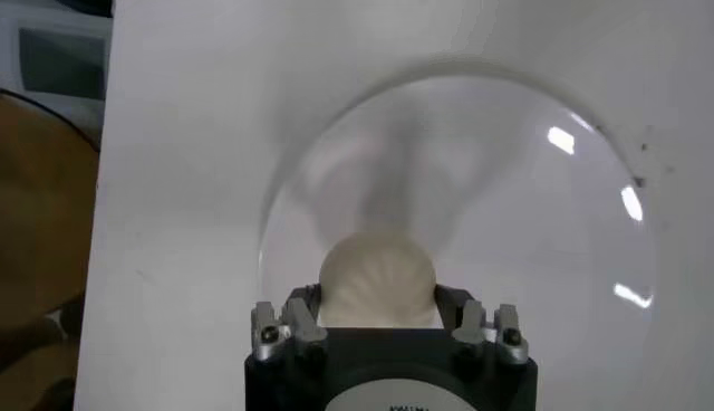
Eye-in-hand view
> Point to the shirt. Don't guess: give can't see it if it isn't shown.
can't see it
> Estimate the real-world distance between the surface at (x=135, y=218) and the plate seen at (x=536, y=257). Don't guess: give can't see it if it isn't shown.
About 0.331 metres
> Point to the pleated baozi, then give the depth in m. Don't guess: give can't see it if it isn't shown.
(x=376, y=277), 0.227 metres
